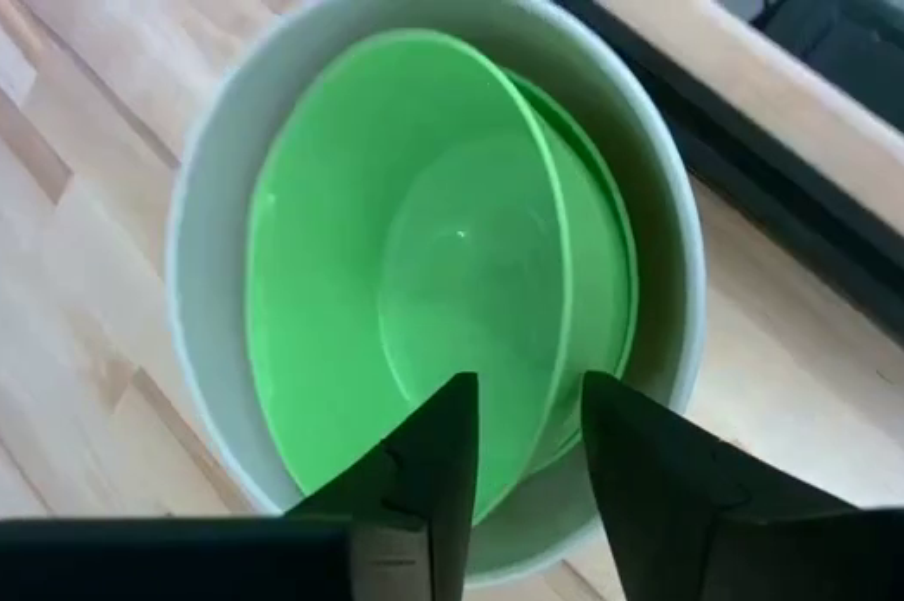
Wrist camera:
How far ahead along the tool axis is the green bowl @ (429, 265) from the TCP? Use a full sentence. To be level with the green bowl @ (429, 265), the gripper must still advance 0.077 m.
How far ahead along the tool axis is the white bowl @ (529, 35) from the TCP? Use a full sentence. To be level with the white bowl @ (529, 35), the gripper must still advance 0.042 m.
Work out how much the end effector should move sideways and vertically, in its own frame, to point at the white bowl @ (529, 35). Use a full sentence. The alignment correction needed for the white bowl @ (529, 35) in the end effector's frame is 0.002 m to the left and 0.069 m up.
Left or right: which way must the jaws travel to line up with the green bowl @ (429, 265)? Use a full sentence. In the photo, the green bowl @ (429, 265) is found to the left of the gripper.
